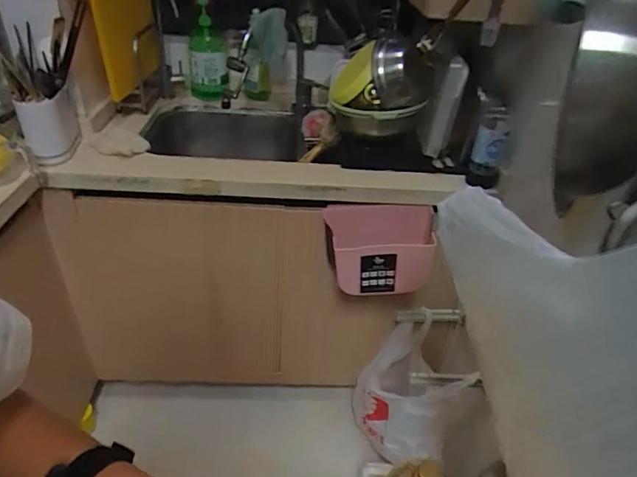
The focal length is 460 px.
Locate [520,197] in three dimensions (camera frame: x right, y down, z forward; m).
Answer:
(0.477, -0.096, 1.077)

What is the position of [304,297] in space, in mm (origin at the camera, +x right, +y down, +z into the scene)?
(-38, 161, 1244)

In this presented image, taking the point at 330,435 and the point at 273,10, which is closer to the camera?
the point at 273,10

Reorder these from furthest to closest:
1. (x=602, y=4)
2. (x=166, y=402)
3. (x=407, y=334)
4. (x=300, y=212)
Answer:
(x=166, y=402) → (x=407, y=334) → (x=300, y=212) → (x=602, y=4)

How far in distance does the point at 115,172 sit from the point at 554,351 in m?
0.872

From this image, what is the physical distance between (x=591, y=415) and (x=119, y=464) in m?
0.379

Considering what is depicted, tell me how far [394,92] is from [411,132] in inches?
5.46

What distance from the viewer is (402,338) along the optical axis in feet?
4.077

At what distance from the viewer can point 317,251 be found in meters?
1.110

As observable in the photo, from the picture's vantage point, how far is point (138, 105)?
44.25 inches

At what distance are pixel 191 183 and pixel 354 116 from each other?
0.404 meters

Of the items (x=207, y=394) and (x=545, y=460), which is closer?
(x=545, y=460)

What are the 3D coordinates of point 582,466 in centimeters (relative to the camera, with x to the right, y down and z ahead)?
(22.8, 19.6, 39.3)

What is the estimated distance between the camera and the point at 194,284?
1.267 metres

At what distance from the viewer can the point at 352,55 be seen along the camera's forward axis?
1281mm

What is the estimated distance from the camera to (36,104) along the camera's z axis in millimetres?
852

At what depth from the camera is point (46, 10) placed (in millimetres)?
856

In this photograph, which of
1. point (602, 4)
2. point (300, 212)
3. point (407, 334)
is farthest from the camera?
point (407, 334)

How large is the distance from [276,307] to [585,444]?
38.02 inches

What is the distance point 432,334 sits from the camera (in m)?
1.251

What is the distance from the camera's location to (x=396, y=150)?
112.4 cm

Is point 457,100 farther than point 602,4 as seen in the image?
Yes

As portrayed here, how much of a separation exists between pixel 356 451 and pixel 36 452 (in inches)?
43.82
